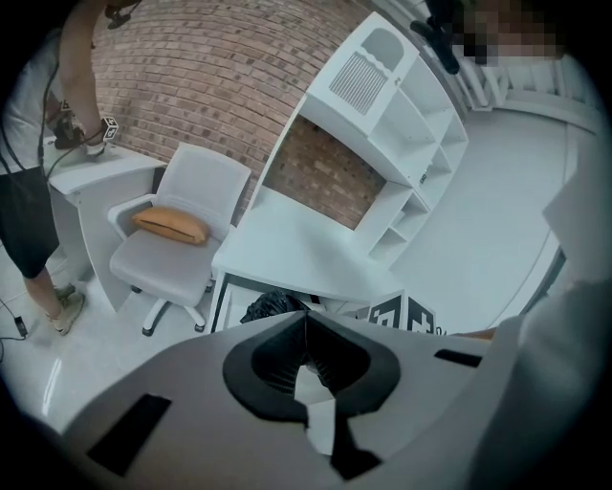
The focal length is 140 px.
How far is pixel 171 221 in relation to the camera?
52.7 centimetres

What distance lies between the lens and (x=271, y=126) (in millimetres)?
637

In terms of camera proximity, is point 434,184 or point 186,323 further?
point 434,184

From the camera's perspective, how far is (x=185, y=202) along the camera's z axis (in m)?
0.62

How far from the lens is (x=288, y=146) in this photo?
709mm

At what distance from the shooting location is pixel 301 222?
749 mm

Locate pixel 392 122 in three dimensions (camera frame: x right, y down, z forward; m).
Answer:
(0.519, -0.723, 0.635)

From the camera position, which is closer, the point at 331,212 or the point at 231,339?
the point at 231,339

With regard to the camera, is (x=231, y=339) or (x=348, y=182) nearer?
(x=231, y=339)

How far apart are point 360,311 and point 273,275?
0.21 metres

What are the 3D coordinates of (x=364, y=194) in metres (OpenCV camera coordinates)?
(0.421, -0.343, 0.958)

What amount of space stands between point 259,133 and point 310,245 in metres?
0.65

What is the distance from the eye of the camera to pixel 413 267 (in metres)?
1.00

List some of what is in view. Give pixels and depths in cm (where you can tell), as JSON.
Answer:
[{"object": "white desk", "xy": [286, 254], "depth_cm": 43.4}, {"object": "white chair", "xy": [158, 259]}, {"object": "orange cushion", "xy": [170, 225], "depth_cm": 52.1}]

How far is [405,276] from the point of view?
40.96 inches

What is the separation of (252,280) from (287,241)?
0.583 ft

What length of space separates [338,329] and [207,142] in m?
0.95

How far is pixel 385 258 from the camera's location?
965 mm
